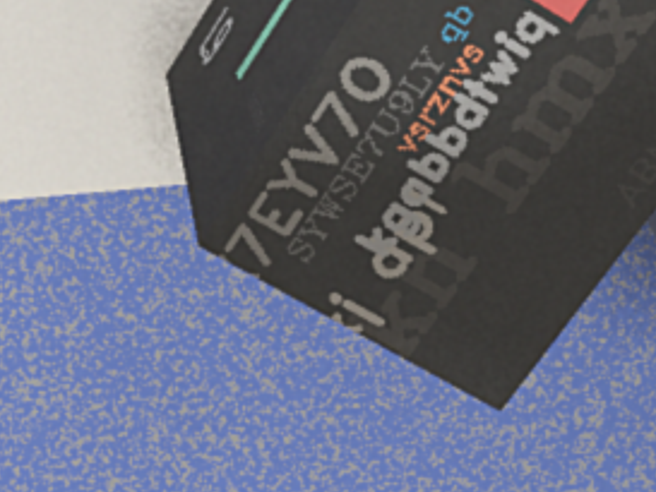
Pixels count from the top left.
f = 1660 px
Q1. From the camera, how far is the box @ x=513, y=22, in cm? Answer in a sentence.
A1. The box @ x=513, y=22 appears at a camera distance of 21.7 cm.

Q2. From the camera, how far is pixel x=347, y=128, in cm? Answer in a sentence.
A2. Pixel x=347, y=128 appears at a camera distance of 21.9 cm.

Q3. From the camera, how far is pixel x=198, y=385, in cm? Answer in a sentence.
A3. Pixel x=198, y=385 appears at a camera distance of 32.6 cm.

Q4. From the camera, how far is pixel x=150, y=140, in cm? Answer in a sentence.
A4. Pixel x=150, y=140 appears at a camera distance of 30.5 cm.

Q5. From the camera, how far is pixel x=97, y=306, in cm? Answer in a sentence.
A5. Pixel x=97, y=306 appears at a camera distance of 31.6 cm.

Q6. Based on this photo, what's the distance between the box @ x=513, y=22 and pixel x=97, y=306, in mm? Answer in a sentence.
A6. A straight line from the box @ x=513, y=22 to pixel x=97, y=306 would be 126 mm long.

